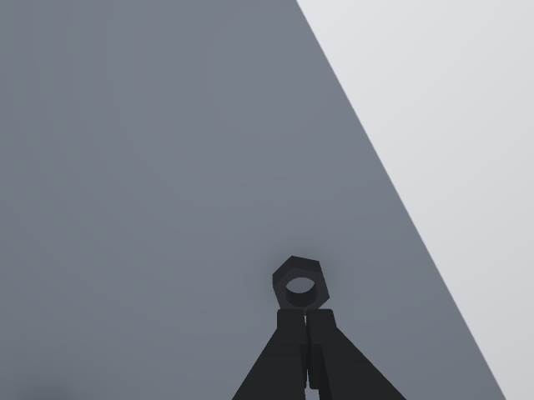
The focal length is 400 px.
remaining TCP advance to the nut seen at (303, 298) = 3.7 cm
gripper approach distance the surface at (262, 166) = 4.3 cm
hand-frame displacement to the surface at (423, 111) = right 4.3 cm, up 5.9 cm, forward 4.3 cm
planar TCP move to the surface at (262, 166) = left 1.3 cm, up 3.9 cm
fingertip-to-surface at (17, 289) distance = 12.1 cm
